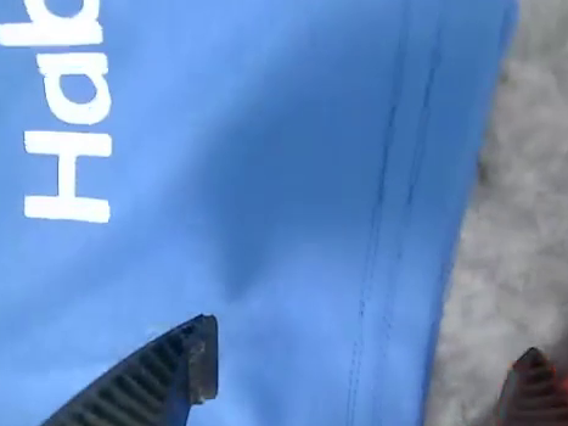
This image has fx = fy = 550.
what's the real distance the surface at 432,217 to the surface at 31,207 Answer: 8.6 cm
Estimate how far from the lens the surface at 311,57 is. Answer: 10.6 cm
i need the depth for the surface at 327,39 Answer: 10.4 cm
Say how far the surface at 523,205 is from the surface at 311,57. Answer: 6.3 cm
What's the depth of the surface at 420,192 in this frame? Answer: 11.5 cm
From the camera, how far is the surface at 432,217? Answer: 11.8 cm
